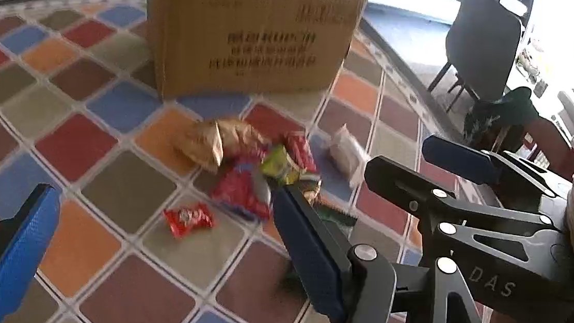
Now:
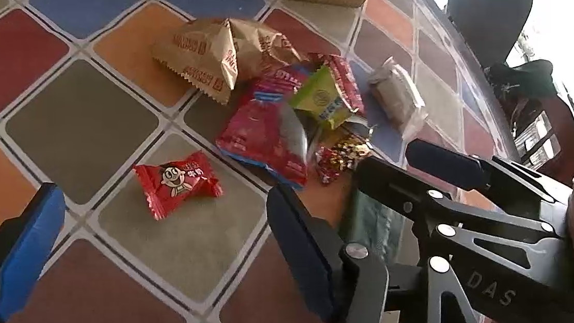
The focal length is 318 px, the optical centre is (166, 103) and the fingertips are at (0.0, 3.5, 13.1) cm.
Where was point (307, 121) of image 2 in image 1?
[270, 180]
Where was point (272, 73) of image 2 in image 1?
[247, 152]
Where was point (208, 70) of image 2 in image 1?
[205, 153]
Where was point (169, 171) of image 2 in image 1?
[183, 212]
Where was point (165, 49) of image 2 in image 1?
[180, 141]
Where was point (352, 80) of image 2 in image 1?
[307, 149]
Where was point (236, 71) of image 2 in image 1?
[221, 153]
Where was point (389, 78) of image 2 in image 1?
[338, 144]
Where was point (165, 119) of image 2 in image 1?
[181, 185]
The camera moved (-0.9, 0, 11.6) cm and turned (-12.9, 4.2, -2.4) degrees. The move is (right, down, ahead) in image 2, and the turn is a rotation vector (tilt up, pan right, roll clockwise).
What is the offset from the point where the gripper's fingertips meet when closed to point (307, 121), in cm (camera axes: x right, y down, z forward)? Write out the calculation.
Match in image 1: (270, 180)
Lens distortion: small
Without the rotation = (270, 180) rotated by (12.9, -4.2, 2.4) degrees = (240, 110)
Disparity in x = 240 − 307 = -67 px
Pixels from centre = 240 − 166 = 74 px
Depth = (focal length × move right − pixels from centre × move ahead) / disparity = (318 × (-0.9) − 74 × 11.6) / (-67) = (-286.2 − 858.4) / (-67) = -1144.6 / (-67) = 17.1 cm
Right of the camera ≈ 8.1 cm
Down from the camera ≈ 1.0 cm
Offset = (right, down, depth) − fingertips = (8.1, 1.0, 17.1) − (0.0, 3.5, 13.1) = (8.1, -2.5, 4.0) cm
Is that point where the fingertips would close? no
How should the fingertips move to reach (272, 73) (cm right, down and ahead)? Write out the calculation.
Match in image 1: (247, 152)
Lens distortion: small
Without the rotation = (247, 152) rotated by (12.9, -4.2, 2.4) degrees = (221, 83)
Disparity in x = 221 − 272 = -51 px
Pixels from centre = 221 − 166 = 55 px
Depth = (focal length × move right − pixels from centre × move ahead) / disparity = (318 × (-0.9) − 55 × 11.6) / (-51) = (-286.2 − 638) / (-51) = -924.2 / (-51) = 18.1 cm
Right of the camera ≈ 6.3 cm
Down from the camera ≈ -1.8 cm
Offset = (right, down, depth) − fingertips = (6.3, -1.8, 18.1) − (0.0, 3.5, 13.1) = (6.3, -5.3, 5.0) cm
Is that point where the fingertips would close? no
